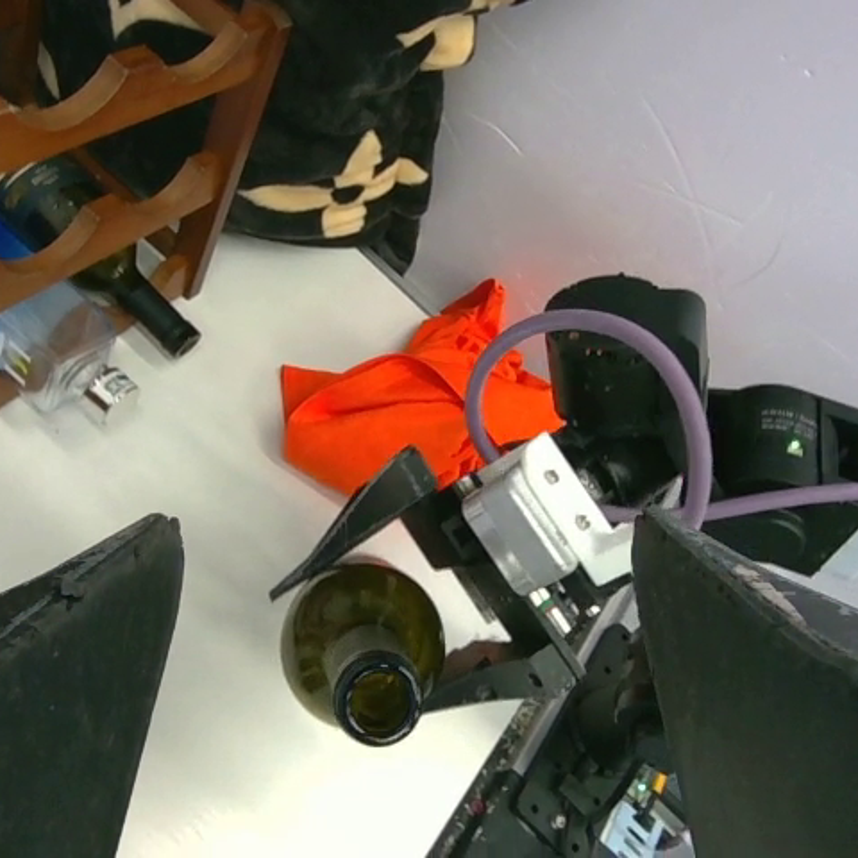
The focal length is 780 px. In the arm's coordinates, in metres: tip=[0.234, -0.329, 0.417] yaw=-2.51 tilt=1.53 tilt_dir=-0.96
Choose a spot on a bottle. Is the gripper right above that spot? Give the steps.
Bottle: pixel (378, 680)
Going straight down, the gripper lands at: (123, 844)
Offset right in the image ≈ 0.037 m
Offset up in the image ≈ 0.009 m
Image right, in the arm's axes = (cos(yaw), sin(yaw)) = (cos(-2.51), sin(-2.51)) = (-0.807, -0.590)
Image up, in the arm's axes = (-sin(yaw), cos(yaw)) = (0.590, -0.807)
Move = offset right × image right + offset up × image up = 0.037 × (-0.807, -0.590) + 0.009 × (0.590, -0.807) = (-0.025, -0.029) m
Goal = tip + move = (0.234, -0.329) + (-0.025, -0.029) = (0.209, -0.358) m
Distance to move = √((-0.025)² + (-0.029)²) = 0.038 m
Lined up (within 0.02 m)? 0.038 ≥ 0.02, so no
